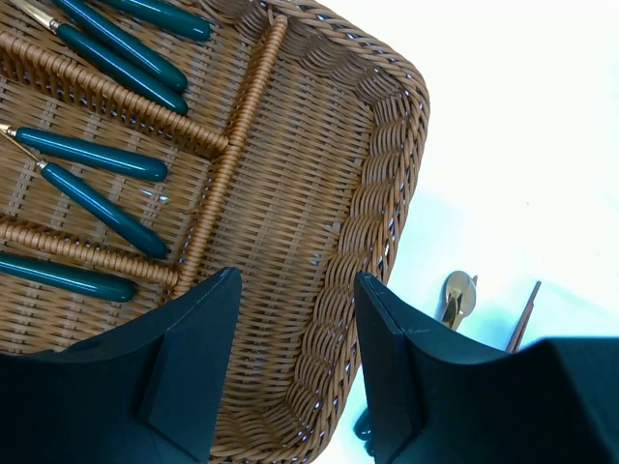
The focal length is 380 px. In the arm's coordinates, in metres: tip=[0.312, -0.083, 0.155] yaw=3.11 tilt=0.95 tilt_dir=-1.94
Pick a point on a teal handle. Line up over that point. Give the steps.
Teal handle: pixel (73, 188)
Spot straight below the gripper: (222, 256)
Offset right in the picture ~ -0.091 m
Offset up in the picture ~ 0.043 m
Picture right, in the arm's axes = (cos(yaw), sin(yaw)) = (cos(3.11), sin(3.11)) = (-1.000, 0.032)
Picture up, in the arm's axes = (-sin(yaw), cos(yaw)) = (-0.032, -1.000)
Move = offset right * picture right + offset up * picture up = -0.091 * (-1.000, 0.032) + 0.043 * (-0.032, -1.000) = (0.090, -0.046) m
Target = tip + move = (0.312, -0.083) + (0.090, -0.046) = (0.402, -0.129) m
Distance to move = sqrt(0.090**2 + (-0.046)**2) = 0.101 m
Lined up before moving (within 0.02 m)? 0.101 >= 0.02, so no
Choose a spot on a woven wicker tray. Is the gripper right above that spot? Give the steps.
Woven wicker tray: pixel (293, 155)
Spot straight below the gripper: (222, 256)
Offset right in the picture ~ 0.053 m
Offset up in the picture ~ 0.077 m
Picture right, in the arm's axes = (cos(yaw), sin(yaw)) = (cos(3.11), sin(3.11)) = (-1.000, 0.032)
Picture up, in the arm's axes = (-sin(yaw), cos(yaw)) = (-0.032, -1.000)
Move = offset right * picture right + offset up * picture up = 0.053 * (-1.000, 0.032) + 0.077 * (-0.032, -1.000) = (-0.055, -0.075) m
Target = tip + move = (0.312, -0.083) + (-0.055, -0.075) = (0.257, -0.158) m
Distance to move = sqrt((-0.055)**2 + (-0.075)**2) = 0.093 m
Lined up (within 0.02 m)? 0.093 >= 0.02, so no
